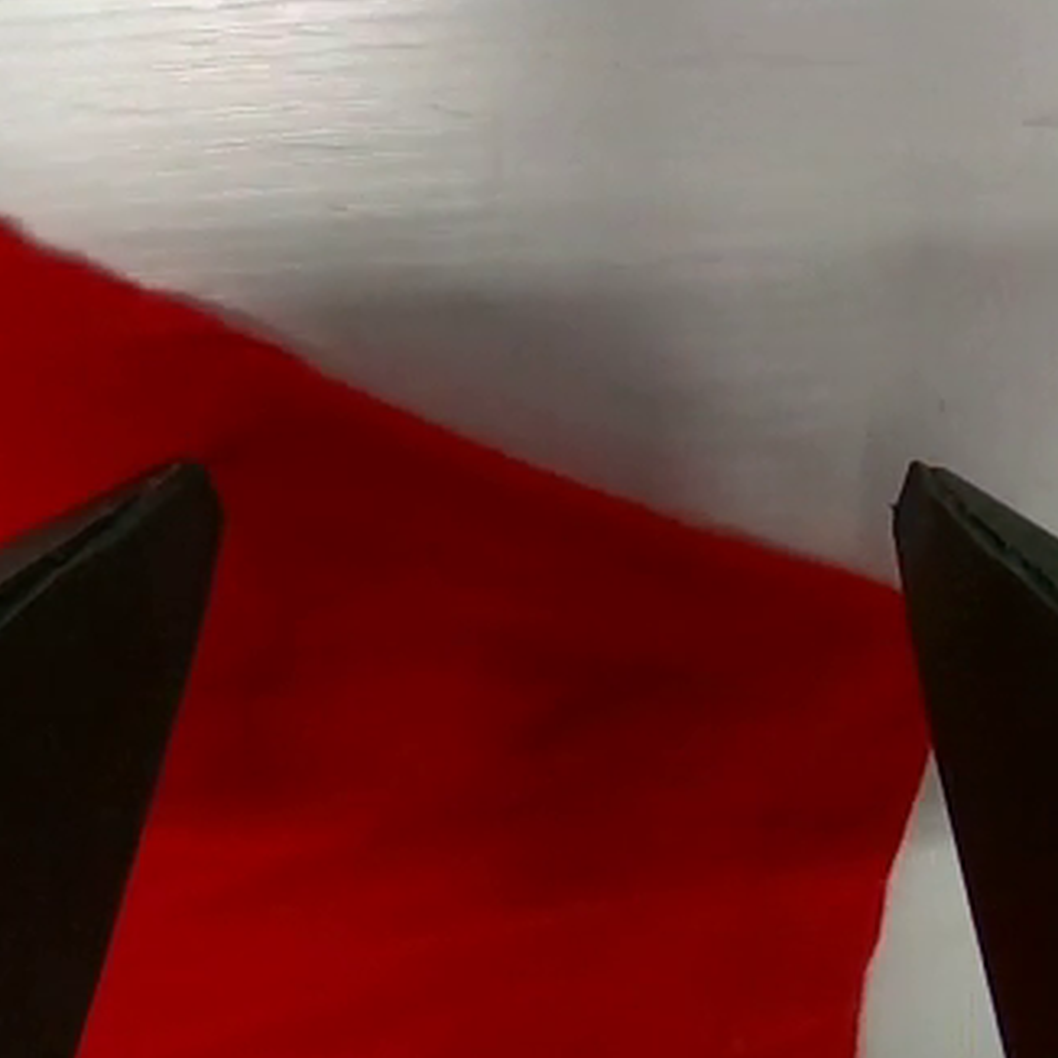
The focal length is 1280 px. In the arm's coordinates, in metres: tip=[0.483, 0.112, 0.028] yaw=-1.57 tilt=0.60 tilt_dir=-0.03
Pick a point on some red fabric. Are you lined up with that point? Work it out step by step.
Red fabric: pixel (546, 770)
Going straight down, the gripper lands at: (556, 450)
Offset right in the image ≈ -0.002 m
Offset up in the image ≈ -0.049 m
Image right, in the arm's axes = (cos(yaw), sin(yaw)) = (cos(-1.57), sin(-1.57)) = (0.001, -1.000)
Image up, in the arm's axes = (-sin(yaw), cos(yaw)) = (1.000, 0.001)
Move = offset right · image right + offset up · image up = -0.002 · (0.001, -1.000) + (-0.049) · (1.000, 0.001) = (-0.049, 0.002) m
New position = tip + move = (0.483, 0.112) + (-0.049, 0.002) = (0.434, 0.114) m
Distance to move = √((-0.049)² + 0.002²) = 0.049 m
Lined up (within 0.02 m)? 0.049 ≥ 0.02, so no
